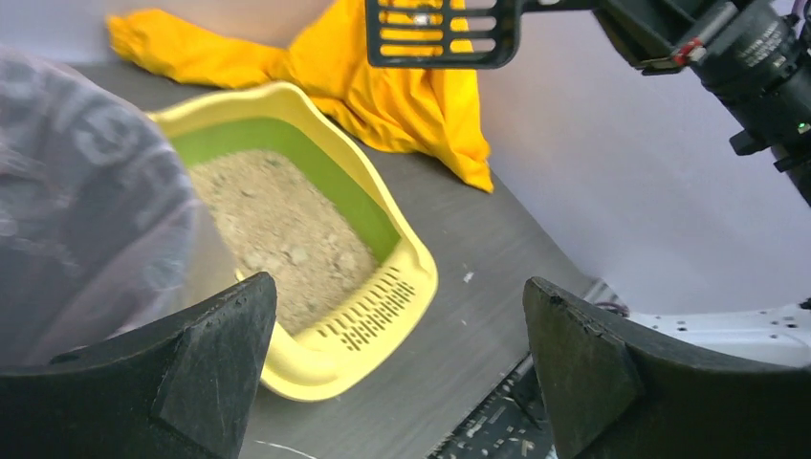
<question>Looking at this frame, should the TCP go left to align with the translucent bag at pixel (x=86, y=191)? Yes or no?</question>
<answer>yes</answer>
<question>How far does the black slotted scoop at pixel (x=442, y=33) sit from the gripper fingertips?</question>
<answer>The Euclidean distance from the gripper fingertips to the black slotted scoop at pixel (x=442, y=33) is 23.0 centimetres.</answer>
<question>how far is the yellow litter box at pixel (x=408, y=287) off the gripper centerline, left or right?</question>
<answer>The left/right displacement of the yellow litter box at pixel (x=408, y=287) relative to the tool tip is 0.7 centimetres right.</answer>
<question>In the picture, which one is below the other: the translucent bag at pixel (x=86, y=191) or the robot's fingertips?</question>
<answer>The robot's fingertips appear below the translucent bag at pixel (x=86, y=191) in the picture.</answer>
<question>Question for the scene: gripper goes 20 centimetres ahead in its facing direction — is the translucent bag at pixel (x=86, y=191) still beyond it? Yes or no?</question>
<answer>no</answer>
